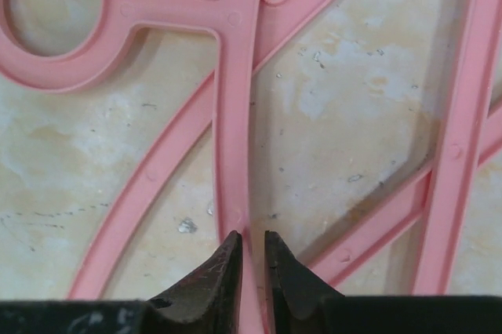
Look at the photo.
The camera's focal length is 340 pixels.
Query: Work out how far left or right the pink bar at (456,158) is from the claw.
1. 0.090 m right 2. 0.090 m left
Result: 1. 0.090 m right
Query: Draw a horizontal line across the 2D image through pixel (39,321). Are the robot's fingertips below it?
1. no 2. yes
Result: 1. no
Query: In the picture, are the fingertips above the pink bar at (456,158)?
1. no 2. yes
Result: 1. no
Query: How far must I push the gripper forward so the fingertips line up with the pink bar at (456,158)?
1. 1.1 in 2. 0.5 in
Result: 1. 1.1 in
